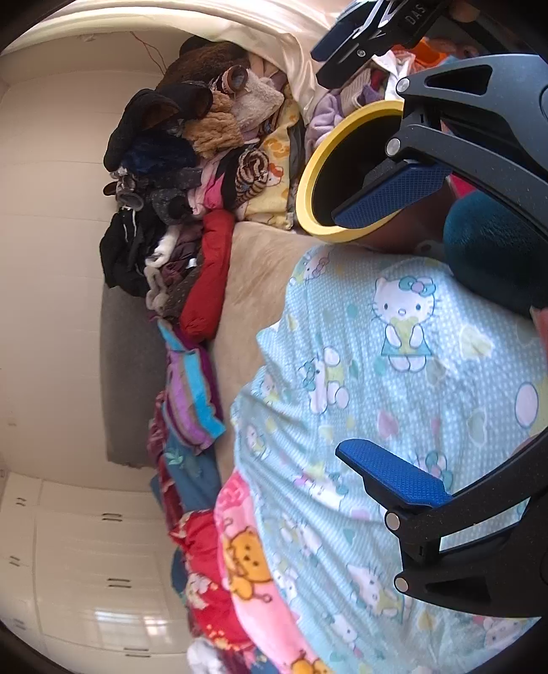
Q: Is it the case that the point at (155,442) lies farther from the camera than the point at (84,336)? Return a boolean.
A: false
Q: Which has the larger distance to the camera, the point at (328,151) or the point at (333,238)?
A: the point at (328,151)
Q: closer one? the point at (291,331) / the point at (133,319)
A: the point at (291,331)
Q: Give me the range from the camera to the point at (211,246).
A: 92.0cm
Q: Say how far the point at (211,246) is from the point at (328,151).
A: 62.6cm
